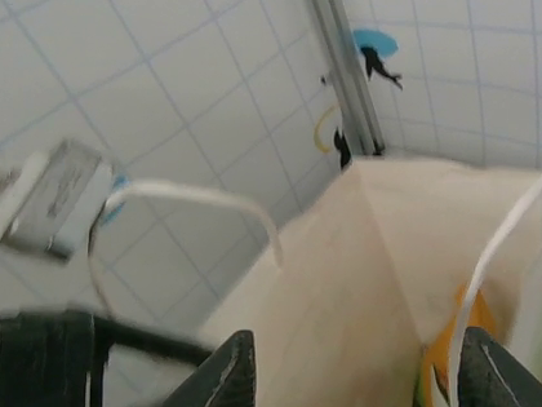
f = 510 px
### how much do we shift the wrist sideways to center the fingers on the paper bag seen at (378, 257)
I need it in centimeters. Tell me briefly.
About 1.6 centimetres to the right, I think.

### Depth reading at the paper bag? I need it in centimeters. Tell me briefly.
It's 33.7 centimetres away.

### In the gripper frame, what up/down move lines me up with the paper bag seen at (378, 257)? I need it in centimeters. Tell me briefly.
It's 12.6 centimetres down in the gripper's frame.

